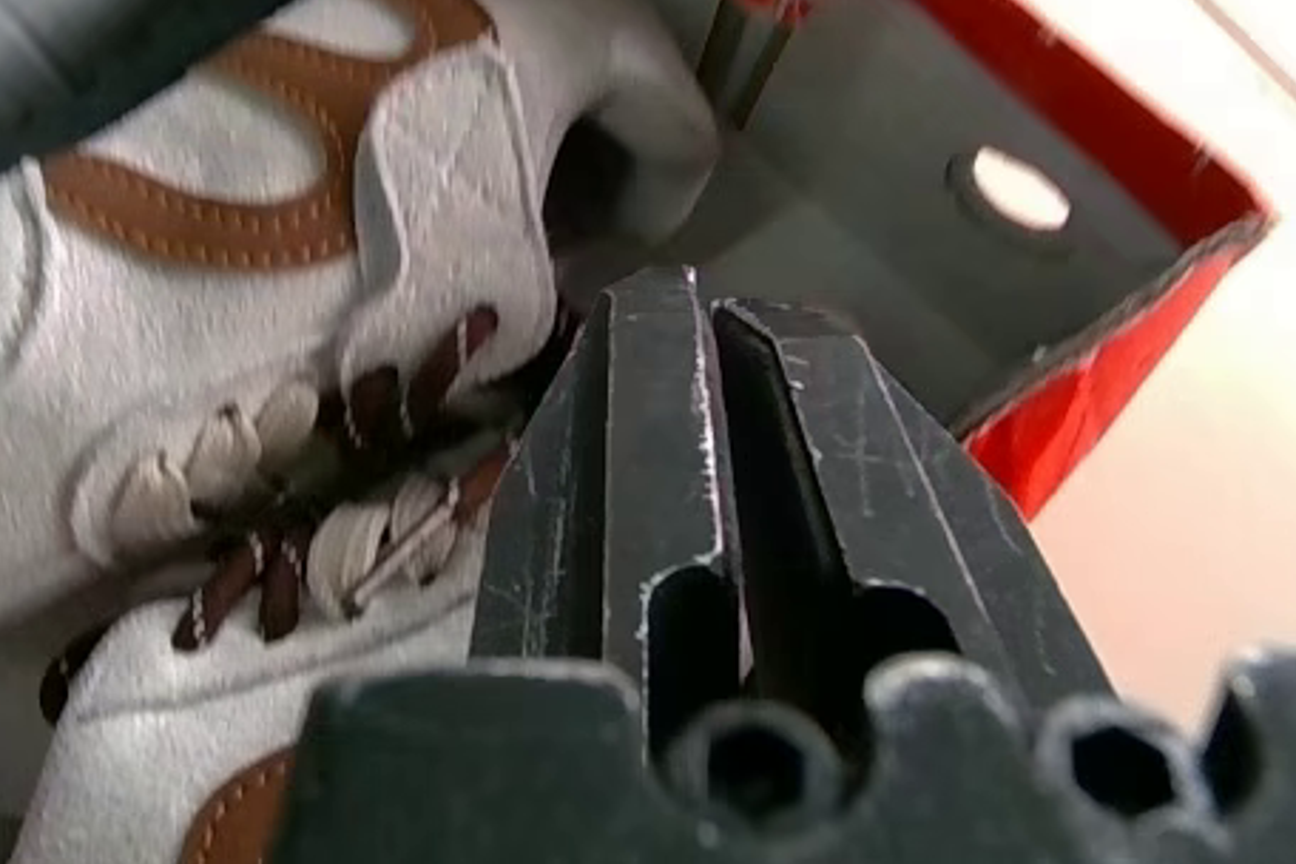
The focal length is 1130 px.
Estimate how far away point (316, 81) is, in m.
0.143
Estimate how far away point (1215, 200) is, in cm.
12.9
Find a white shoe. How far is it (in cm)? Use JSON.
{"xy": [1, 407], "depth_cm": 12.3}
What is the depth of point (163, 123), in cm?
13.9
